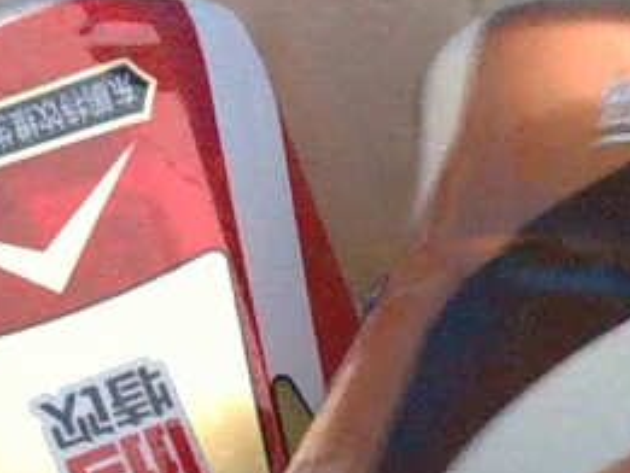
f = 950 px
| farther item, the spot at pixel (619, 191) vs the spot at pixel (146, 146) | The spot at pixel (146, 146). |
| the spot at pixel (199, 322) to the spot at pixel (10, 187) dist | 27 millimetres. |
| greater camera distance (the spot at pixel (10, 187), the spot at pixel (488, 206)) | The spot at pixel (10, 187). |
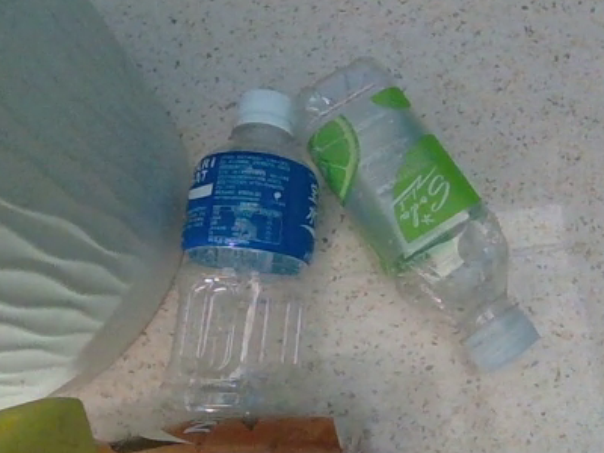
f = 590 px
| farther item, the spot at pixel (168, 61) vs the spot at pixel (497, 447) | The spot at pixel (168, 61). |
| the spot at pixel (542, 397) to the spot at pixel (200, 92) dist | 259 millimetres. |
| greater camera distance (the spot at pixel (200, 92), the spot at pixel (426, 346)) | The spot at pixel (200, 92). |
